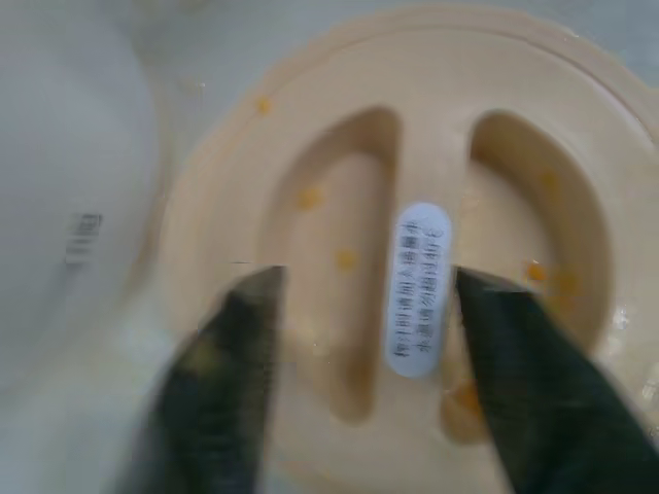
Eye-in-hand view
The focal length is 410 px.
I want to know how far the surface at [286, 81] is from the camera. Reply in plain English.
Somewhere near 10.6cm.
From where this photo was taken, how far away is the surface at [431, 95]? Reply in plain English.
9.7cm from the camera.
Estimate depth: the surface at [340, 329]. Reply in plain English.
Maybe 10.8cm.
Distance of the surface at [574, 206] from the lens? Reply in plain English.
Looks like 9.9cm.
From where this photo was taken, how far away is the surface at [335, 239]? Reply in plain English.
I'd say 11.2cm.
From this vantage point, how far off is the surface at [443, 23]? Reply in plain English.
The camera is 10.0cm from the surface at [443, 23].
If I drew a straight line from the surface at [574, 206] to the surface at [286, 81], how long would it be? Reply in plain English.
Roughly 7.9cm in a straight line.
